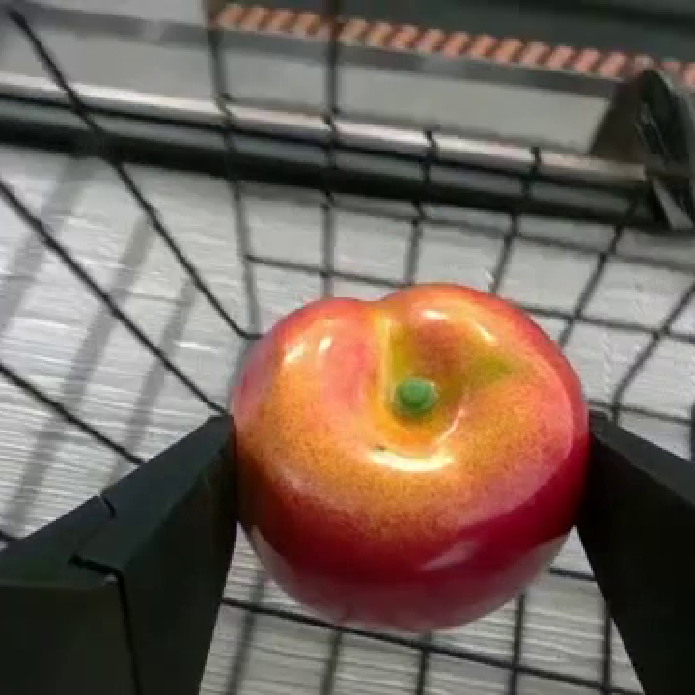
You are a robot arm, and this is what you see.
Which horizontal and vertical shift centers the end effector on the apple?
3 mm left and 12 mm up.
